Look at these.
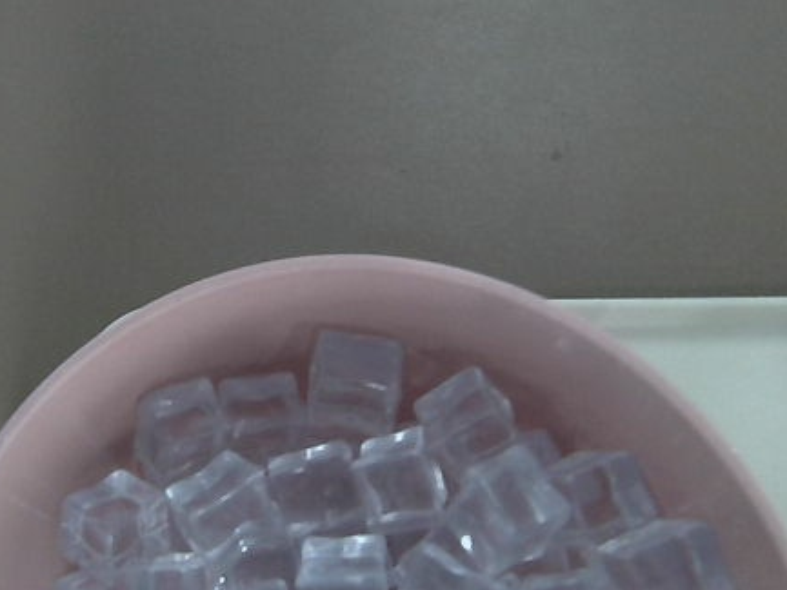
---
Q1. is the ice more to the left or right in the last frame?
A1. left

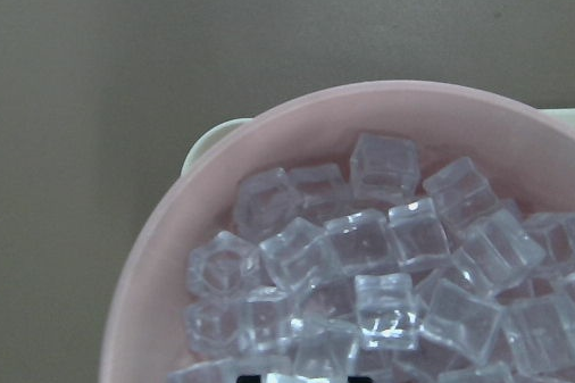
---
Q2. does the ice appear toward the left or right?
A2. right

